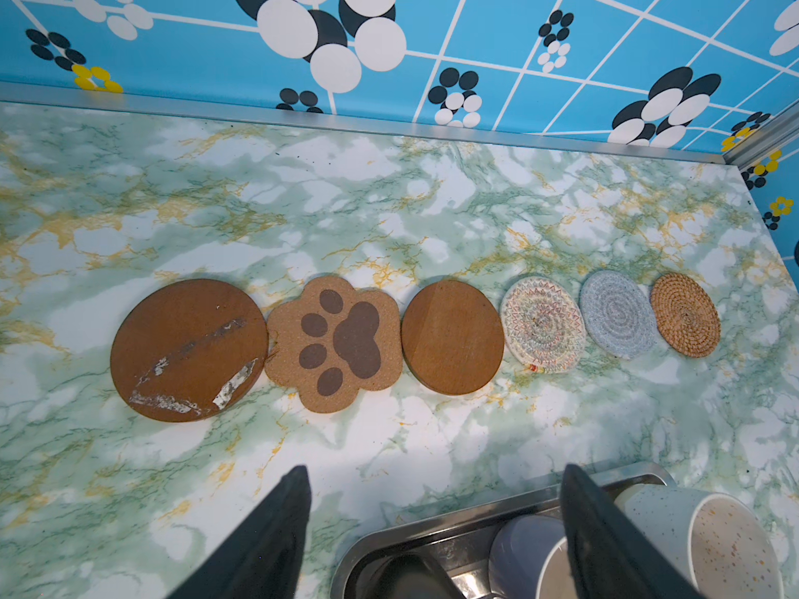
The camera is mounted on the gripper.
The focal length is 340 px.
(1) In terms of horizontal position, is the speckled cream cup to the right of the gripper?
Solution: Yes.
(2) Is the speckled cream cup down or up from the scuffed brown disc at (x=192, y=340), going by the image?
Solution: Down.
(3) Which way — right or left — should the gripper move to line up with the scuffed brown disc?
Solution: Left.
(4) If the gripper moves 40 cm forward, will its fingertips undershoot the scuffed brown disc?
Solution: No.
